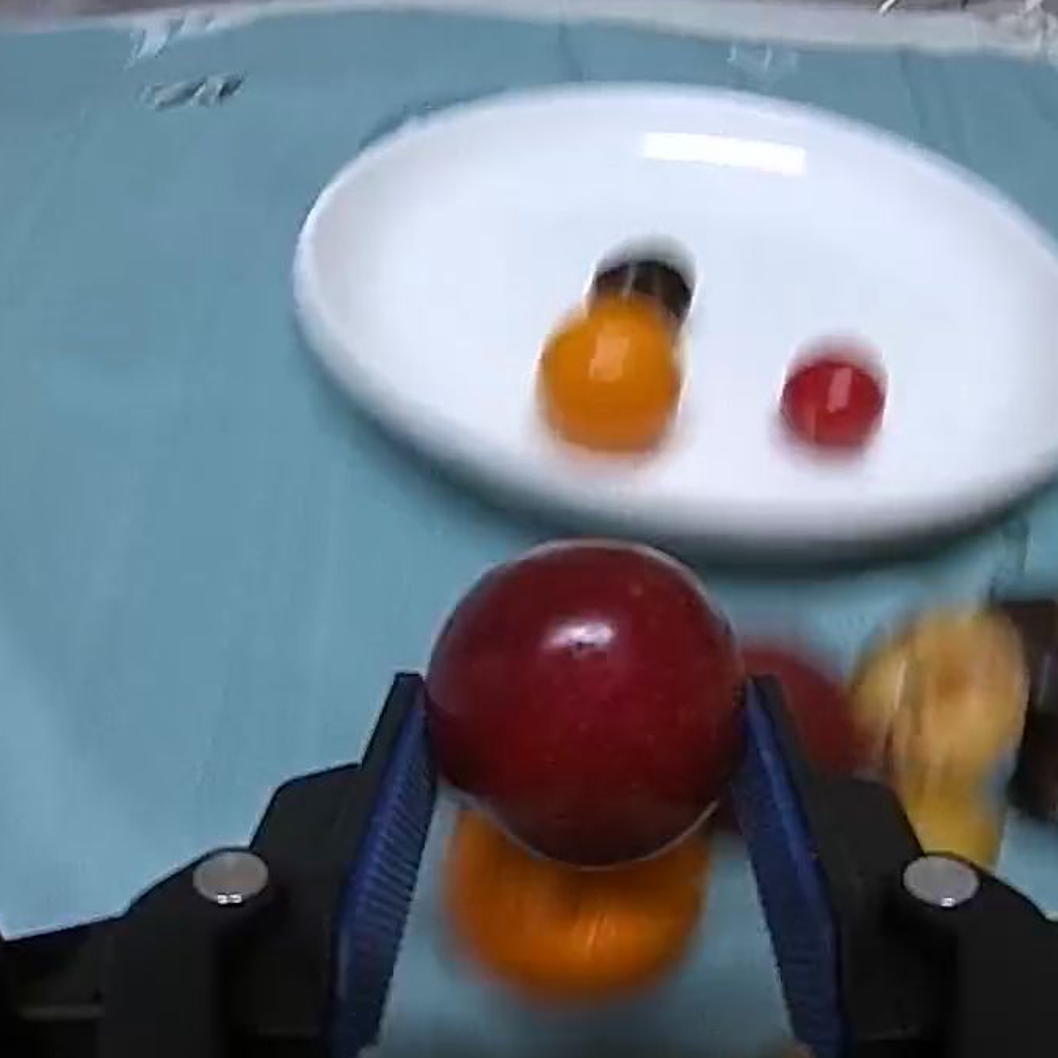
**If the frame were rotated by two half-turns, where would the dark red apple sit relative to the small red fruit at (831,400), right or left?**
Left.

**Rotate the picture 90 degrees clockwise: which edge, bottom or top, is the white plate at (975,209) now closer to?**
Bottom.

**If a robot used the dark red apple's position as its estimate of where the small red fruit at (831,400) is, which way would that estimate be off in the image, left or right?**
Left.

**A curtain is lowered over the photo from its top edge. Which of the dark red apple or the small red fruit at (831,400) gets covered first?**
The small red fruit.

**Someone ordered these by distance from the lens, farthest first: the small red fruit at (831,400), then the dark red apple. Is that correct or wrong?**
Correct.

